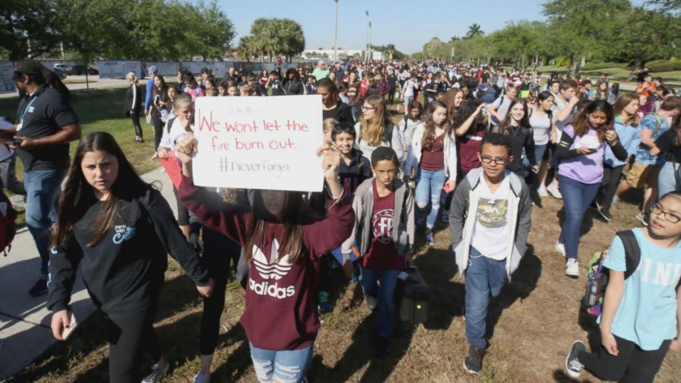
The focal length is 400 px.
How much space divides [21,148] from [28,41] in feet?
77.1

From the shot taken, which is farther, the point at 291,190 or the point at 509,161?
the point at 509,161

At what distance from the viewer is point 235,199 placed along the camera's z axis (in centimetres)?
259

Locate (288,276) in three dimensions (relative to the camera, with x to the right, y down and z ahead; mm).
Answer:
(-285, 461, 2191)

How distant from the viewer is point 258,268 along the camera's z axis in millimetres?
2239

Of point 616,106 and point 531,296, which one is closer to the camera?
point 531,296

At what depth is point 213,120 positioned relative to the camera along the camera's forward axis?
6.48 ft

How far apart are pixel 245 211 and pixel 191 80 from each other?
884 cm

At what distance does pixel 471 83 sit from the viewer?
57.7 feet

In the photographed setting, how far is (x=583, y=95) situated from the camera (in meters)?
11.5

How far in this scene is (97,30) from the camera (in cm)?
2431

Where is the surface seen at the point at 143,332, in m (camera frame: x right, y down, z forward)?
(-1.17, 0.83, 2.39)

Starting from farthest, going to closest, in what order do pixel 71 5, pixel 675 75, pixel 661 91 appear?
pixel 675 75 → pixel 71 5 → pixel 661 91

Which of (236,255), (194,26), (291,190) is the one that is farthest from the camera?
(194,26)

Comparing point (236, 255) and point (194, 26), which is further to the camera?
point (194, 26)

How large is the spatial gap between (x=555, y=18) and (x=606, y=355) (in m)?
58.6

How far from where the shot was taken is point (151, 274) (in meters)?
2.43

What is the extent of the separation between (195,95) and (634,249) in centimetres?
932

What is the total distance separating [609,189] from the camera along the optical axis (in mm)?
6964

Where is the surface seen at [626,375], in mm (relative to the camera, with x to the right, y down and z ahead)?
(2465, 1580, 3507)

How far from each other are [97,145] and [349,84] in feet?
45.7

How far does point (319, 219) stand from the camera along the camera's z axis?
2.28 metres

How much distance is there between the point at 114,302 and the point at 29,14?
25472 millimetres
